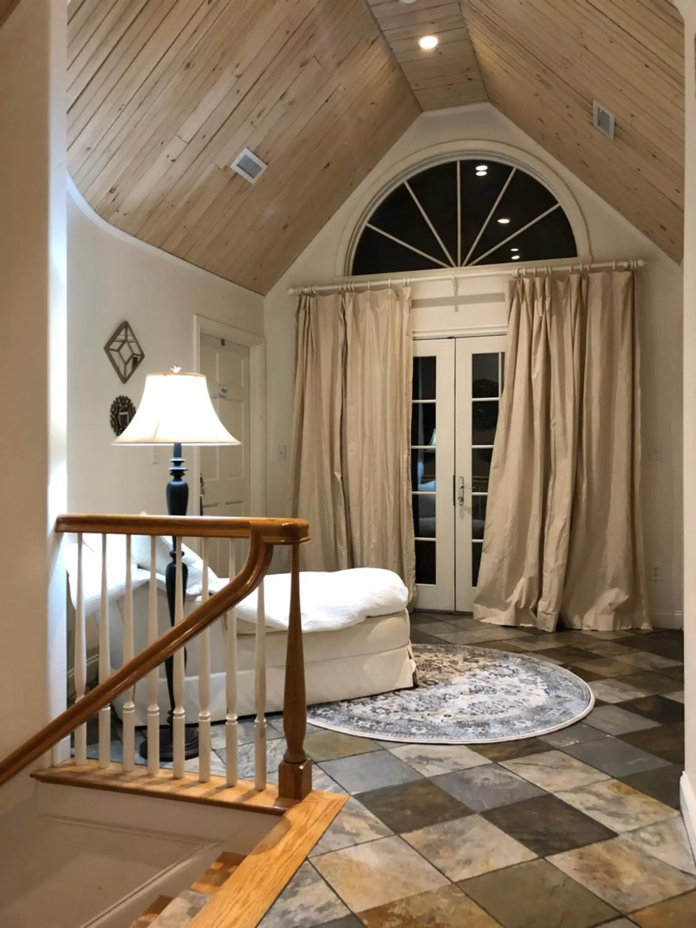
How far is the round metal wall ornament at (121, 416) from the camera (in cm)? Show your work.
Opposite edges: (131, 399), (112, 431)
Actual size ≈ 19.9 cm
Size in the image = √((131 − 112)² + (431 − 399)²) = 37 px
Focal length ≈ 740 px
Depth = focal length × actual size ÷ size in the image = 740 × 19.9 ÷ 37 = 398.0 cm
